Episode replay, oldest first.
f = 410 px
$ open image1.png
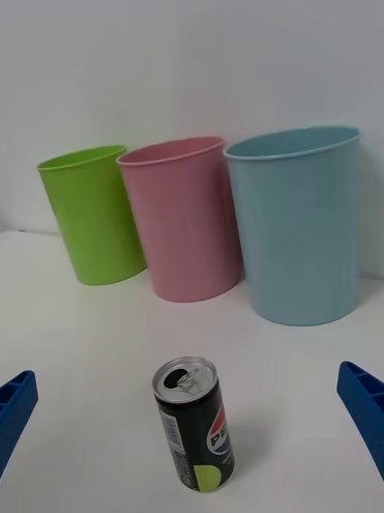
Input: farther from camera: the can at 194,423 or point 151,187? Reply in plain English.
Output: Looking at the can at 194,423 and point 151,187, the one further back is point 151,187.
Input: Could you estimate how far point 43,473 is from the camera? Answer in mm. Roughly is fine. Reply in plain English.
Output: The camera is separated from point 43,473 by 379 millimetres.
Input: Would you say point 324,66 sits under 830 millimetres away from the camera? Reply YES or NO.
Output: YES
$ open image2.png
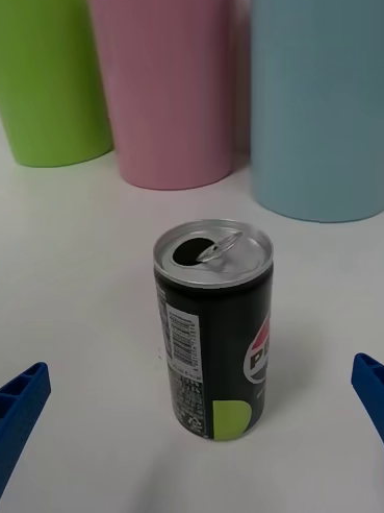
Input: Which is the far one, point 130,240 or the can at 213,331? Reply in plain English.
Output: Of point 130,240 and the can at 213,331, the more distant from the viewpoint is point 130,240.
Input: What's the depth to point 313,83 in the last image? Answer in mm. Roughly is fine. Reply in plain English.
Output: The camera is separated from point 313,83 in the last image by 330 millimetres.
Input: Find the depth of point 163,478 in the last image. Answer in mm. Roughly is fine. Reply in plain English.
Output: From where the picture was taken, point 163,478 in the last image is about 195 millimetres away.
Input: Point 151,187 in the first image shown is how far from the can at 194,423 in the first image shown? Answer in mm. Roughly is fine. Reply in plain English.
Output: The segment joining the can at 194,423 in the first image shown and point 151,187 in the first image shown has a length of 339 millimetres.
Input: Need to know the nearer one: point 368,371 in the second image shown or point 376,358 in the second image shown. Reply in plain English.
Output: Of the two, point 368,371 in the second image shown and point 376,358 in the second image shown, the one nearest the camera is point 368,371 in the second image shown.
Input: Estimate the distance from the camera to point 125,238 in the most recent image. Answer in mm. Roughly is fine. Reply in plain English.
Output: The z-distance from the camera to point 125,238 in the most recent image is 389 millimetres.
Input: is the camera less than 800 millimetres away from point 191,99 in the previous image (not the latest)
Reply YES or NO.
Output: YES
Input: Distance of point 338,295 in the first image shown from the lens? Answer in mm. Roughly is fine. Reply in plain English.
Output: The camera's distance to point 338,295 in the first image shown comes out to 505 millimetres.
